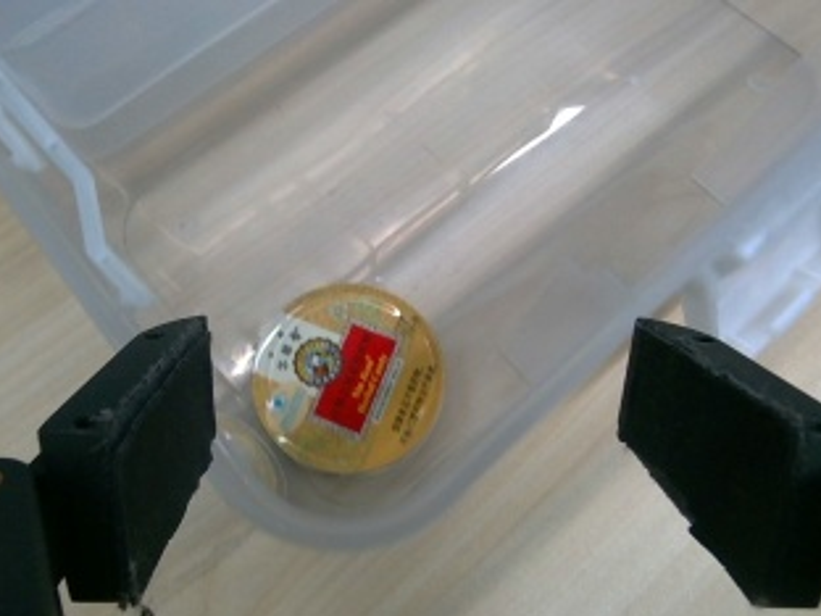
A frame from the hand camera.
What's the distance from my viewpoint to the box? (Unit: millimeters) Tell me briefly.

About 254 millimetres from the camera.

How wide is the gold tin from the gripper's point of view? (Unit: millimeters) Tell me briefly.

Roughly 68 millimetres.

